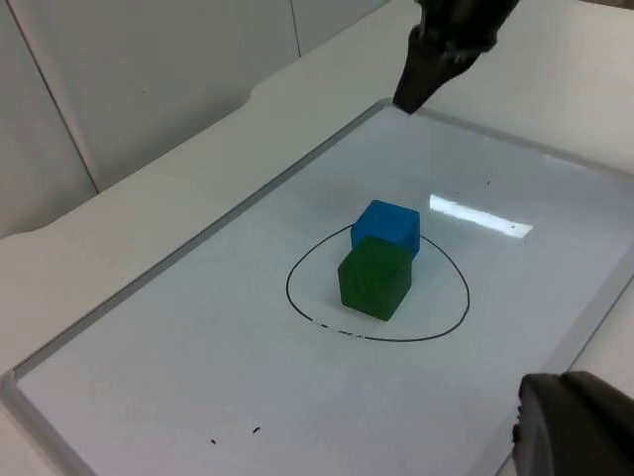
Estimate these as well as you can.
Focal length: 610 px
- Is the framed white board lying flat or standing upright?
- Lying flat
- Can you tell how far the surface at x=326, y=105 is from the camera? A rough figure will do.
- Around 86cm
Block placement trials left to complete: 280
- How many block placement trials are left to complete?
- 280 trials
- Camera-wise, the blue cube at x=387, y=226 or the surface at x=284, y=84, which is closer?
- The blue cube at x=387, y=226
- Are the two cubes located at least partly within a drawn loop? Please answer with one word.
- Yes
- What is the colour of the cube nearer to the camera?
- Green
